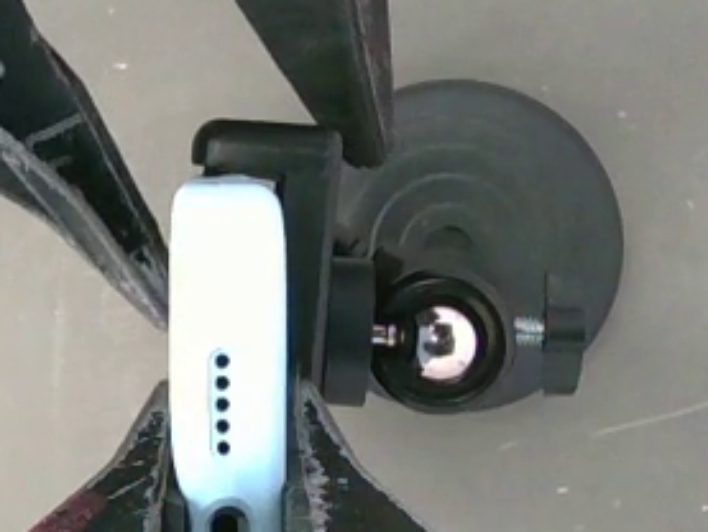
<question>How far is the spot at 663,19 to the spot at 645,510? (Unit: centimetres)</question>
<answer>17.1 centimeters</answer>
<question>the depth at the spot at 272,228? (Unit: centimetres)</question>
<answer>10.5 centimeters</answer>
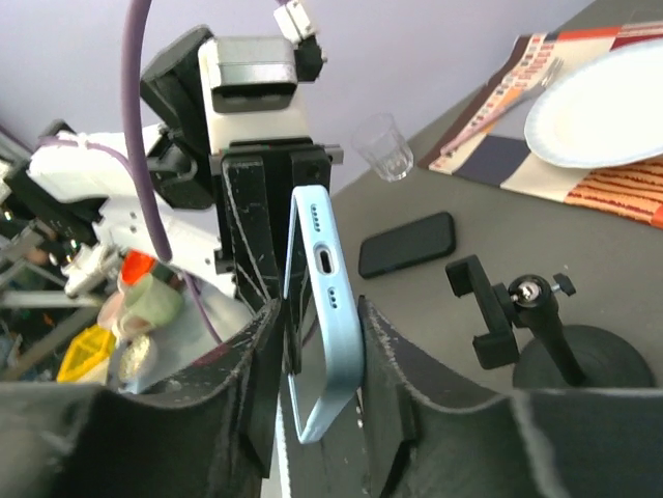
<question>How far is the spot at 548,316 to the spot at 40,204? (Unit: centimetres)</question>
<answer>51.6 centimeters</answer>
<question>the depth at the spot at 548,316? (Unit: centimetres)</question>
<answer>26.8 centimeters</answer>
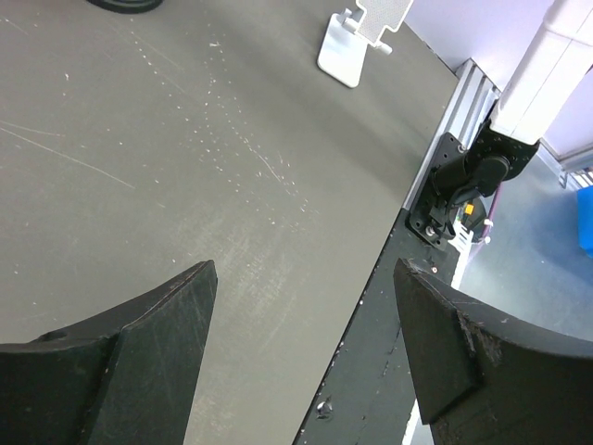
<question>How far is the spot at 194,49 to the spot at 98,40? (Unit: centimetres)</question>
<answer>9.5 centimeters</answer>
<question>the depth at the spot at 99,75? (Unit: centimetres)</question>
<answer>34.7 centimeters</answer>
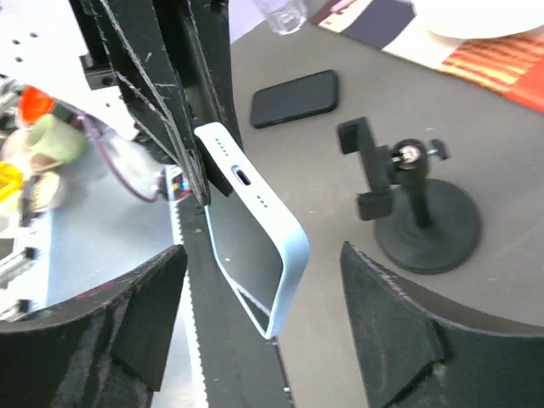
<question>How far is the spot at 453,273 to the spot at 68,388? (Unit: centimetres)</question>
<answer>37.6 centimeters</answer>
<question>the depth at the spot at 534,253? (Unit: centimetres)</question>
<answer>32.8 centimeters</answer>
